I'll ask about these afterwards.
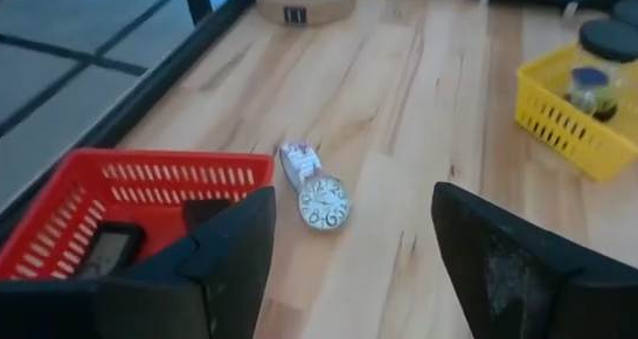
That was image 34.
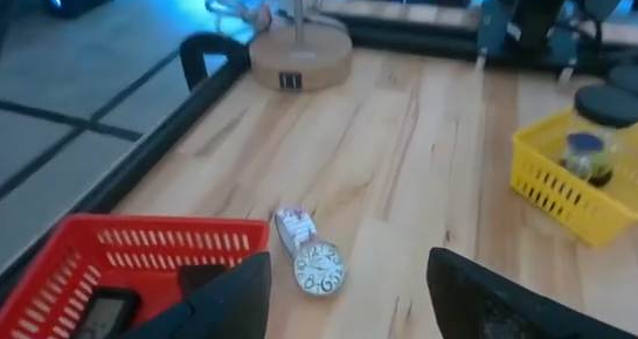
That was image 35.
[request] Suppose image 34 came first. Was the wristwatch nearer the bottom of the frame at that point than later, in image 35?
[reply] no
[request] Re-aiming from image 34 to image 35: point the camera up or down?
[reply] up
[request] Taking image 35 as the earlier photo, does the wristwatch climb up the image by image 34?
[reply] yes
